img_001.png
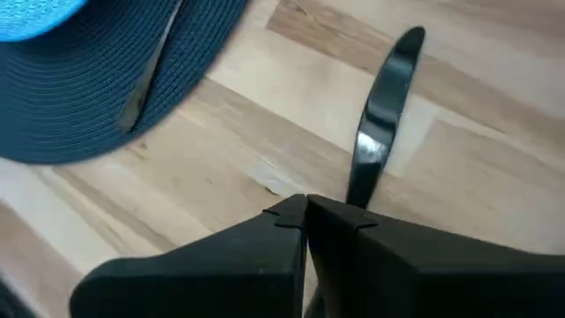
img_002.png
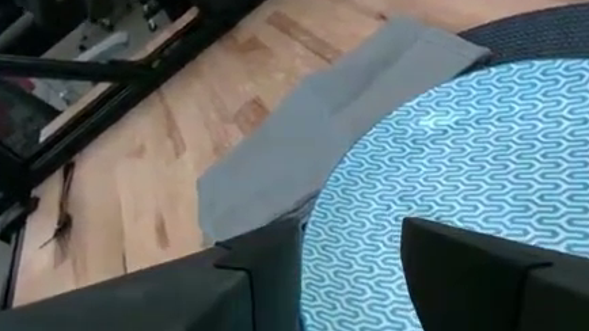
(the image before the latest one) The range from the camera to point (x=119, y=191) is 23.2 centimeters.
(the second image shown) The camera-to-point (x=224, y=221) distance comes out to 32.4 centimeters.
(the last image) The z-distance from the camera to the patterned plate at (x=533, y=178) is 21.9 centimeters.
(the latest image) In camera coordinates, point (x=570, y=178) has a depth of 20.8 centimeters.
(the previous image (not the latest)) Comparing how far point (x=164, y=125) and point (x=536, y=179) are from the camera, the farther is point (x=164, y=125).
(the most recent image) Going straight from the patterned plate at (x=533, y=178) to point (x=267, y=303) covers 19.1 centimeters.
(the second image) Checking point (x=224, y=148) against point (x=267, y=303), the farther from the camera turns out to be point (x=224, y=148).
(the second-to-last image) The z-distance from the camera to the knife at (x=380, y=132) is 18.3 centimeters.
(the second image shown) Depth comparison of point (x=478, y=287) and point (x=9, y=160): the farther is point (x=9, y=160).
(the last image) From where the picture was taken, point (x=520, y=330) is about 6.3 centimeters away.
